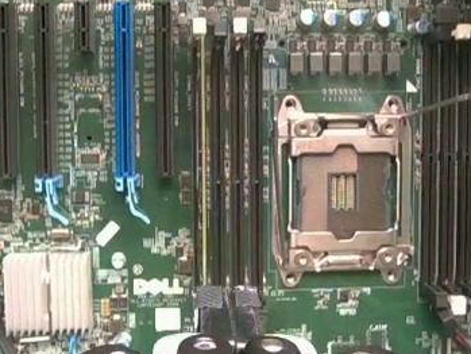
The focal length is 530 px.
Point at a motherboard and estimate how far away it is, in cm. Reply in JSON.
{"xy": [220, 29], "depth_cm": 26.4}
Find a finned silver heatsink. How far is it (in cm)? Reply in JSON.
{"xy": [46, 285], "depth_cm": 27.4}
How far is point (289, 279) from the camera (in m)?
0.290
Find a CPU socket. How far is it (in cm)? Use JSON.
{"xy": [343, 164], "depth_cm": 28.4}
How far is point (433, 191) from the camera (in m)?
0.288
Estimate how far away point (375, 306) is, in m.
0.292
